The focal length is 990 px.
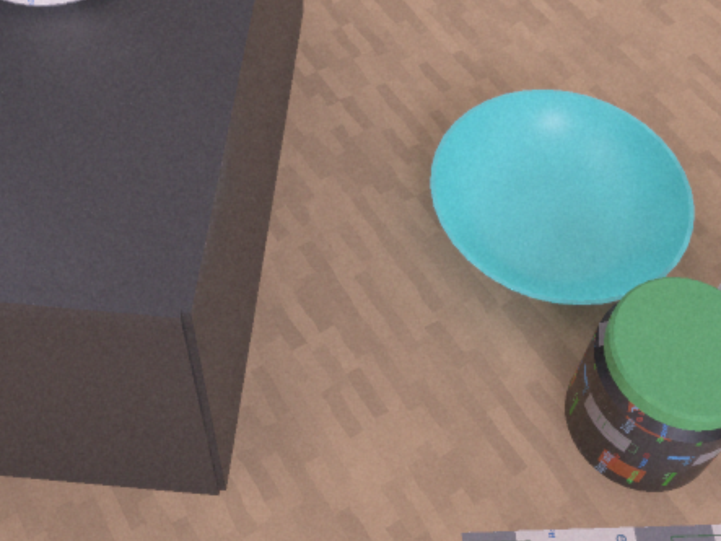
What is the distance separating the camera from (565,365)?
60.0 cm

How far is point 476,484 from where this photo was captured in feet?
1.837

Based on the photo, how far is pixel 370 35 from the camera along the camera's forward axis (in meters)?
0.736

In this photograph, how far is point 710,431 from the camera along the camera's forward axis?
0.493 metres

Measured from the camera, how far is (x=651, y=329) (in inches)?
19.79

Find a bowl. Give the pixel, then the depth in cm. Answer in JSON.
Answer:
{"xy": [562, 196], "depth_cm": 66.0}

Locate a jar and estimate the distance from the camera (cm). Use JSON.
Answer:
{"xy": [666, 383], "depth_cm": 48.8}

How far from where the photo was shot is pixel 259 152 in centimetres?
55.1

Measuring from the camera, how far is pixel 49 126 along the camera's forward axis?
423mm

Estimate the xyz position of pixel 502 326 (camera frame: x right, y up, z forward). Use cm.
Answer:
(8.7, -3.4, 61.2)

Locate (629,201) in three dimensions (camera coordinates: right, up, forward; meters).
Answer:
(0.179, 0.046, 0.653)

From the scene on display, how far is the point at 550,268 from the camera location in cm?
63.0
